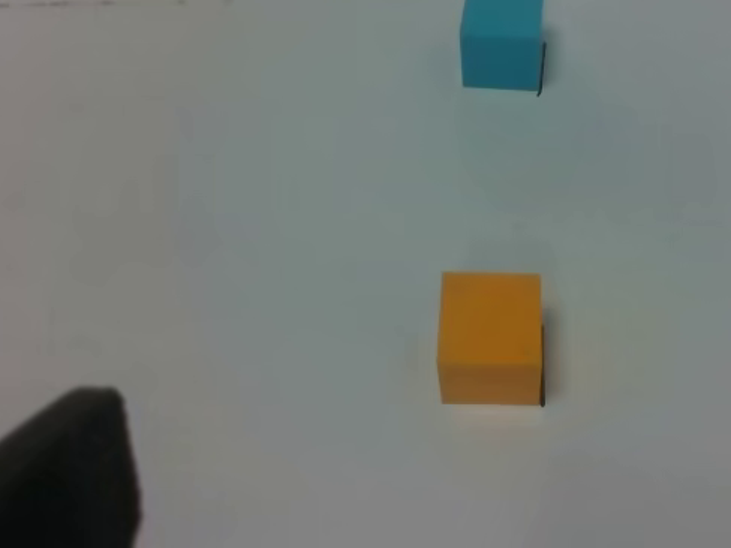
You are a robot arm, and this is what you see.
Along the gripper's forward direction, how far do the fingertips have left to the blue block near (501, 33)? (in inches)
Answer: 14.1 inches
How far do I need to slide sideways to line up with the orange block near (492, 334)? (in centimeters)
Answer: 1.8 centimeters to the right
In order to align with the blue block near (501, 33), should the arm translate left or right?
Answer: Right
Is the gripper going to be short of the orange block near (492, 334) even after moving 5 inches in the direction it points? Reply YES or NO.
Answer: YES
